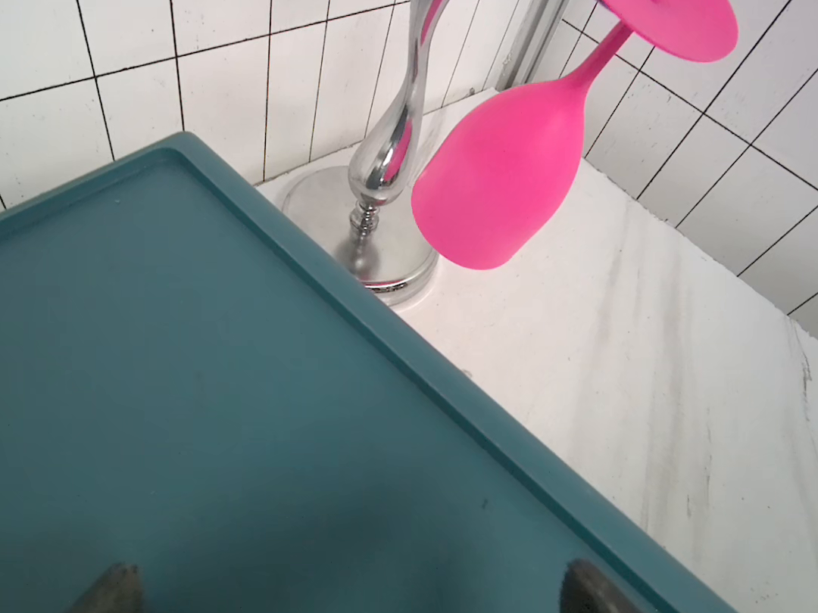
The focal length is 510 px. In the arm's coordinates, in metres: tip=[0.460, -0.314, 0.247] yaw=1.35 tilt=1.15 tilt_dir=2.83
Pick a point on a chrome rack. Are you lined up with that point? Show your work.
Chrome rack: pixel (413, 73)
Where the gripper would land, going straight down: (328, 594)
Gap right in the picture ≈ 0.064 m
Gap up in the picture ≈ 0.296 m
Picture right, in the arm's axes = (cos(yaw), sin(yaw)) = (cos(1.35), sin(1.35)) = (0.219, 0.976)
Picture up, in the arm's axes = (-sin(yaw), cos(yaw)) = (-0.976, 0.219)
Move = gap right × picture right + gap up × picture up = 0.064 × (0.219, 0.976) + 0.296 × (-0.976, 0.219) = (-0.275, 0.127) m
Target = tip + move = (0.460, -0.314) + (-0.275, 0.127) = (0.185, -0.187) m
Length of the move = √((-0.275)² + 0.127²) = 0.303 m
Lined up (within 0.02 m)? 0.303 ≥ 0.02, so no
